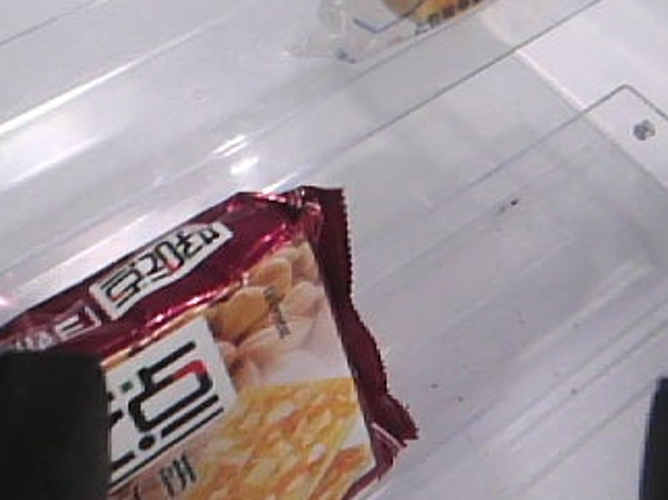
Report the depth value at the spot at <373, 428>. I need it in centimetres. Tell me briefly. The spot at <373, 428> sits 33.8 centimetres from the camera.
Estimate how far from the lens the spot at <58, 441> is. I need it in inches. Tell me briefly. The spot at <58, 441> sits 3.8 inches from the camera.
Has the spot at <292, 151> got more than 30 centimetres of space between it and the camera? yes
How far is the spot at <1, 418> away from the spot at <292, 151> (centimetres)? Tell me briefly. The spot at <292, 151> lies at a distance from the spot at <1, 418> of about 35.6 centimetres.
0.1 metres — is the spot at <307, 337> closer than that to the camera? no
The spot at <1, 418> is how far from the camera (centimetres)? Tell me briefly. The distance from the camera to the spot at <1, 418> is 9.9 centimetres.
